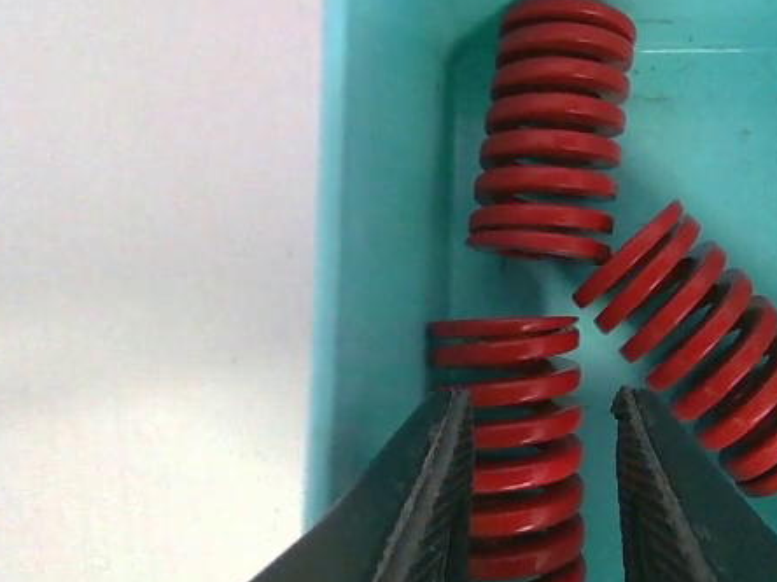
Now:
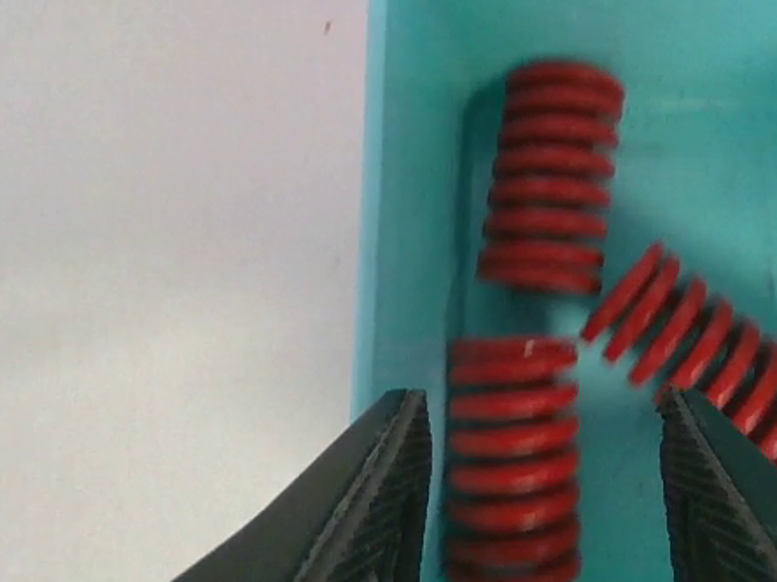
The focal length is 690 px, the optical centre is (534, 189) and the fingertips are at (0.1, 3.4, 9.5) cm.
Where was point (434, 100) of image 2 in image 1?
[409, 47]
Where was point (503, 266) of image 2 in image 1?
[498, 232]
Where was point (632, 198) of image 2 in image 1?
[639, 156]
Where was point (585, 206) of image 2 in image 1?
[591, 162]
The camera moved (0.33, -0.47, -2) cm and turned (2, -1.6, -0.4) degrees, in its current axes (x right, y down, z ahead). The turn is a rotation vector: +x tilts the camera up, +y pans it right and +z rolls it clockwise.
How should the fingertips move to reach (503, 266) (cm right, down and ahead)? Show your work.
Same point in image 1: (498, 232)
Lens distortion: small
With the camera's turn undone = (498, 232) rotated by (-2, 1.6, 0.4) degrees = (517, 256)
Disparity in x = 517 - 503 = 14 px
Pixels from centre = 517 - 534 = -17 px
Depth = (focal length * move right - pixels from centre * move ahead) / disparity = (690 * 0.33 - (-17) * (-2)) / 14 = (227.7 - 34) / 14 = 193.7 / 14 = 13.8 cm
Right of the camera = (x - centre x) * depth / focal length = (503 - 534) * 13.8 / 690 = -0.6 cm
Down from the camera = (y - centre y) * depth / focal length = (266 - 189) * 13.8 / 690 = 1.5 cm
Offset = (right, down, depth) - fingertips = (-0.6, 1.5, 13.8) - (0.1, 3.4, 9.5) = (-0.7, -1.9, 4.3) cm
Between the fingers? no
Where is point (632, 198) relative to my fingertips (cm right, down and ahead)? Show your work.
Same point in image 1: (639, 156)
Lens distortion: small
With the camera's turn undone = (639, 156) rotated by (-2, 1.6, 0.4) degrees = (659, 181)
Disparity in x = 659 - 632 = 27 px
Pixels from centre = 659 - 534 = 125 px
Depth = (focal length * move right - pixels from centre * move ahead) / disparity = (690 * 0.33 - 125 * (-2)) / 27 = (227.7 - (-250)) / 27 = 477.7 / 27 = 17.7 cm
Right of the camera = (x - centre x) * depth / focal length = (632 - 534) * 17.7 / 690 = 2.5 cm
Down from the camera = (y - centre y) * depth / focal length = (198 - 189) * 17.7 / 690 = 0.2 cm
Offset = (right, down, depth) - fingertips = (2.5, 0.2, 17.7) - (0.1, 3.4, 9.5) = (2.4, -3.2, 8.2) cm
Between the fingers? no
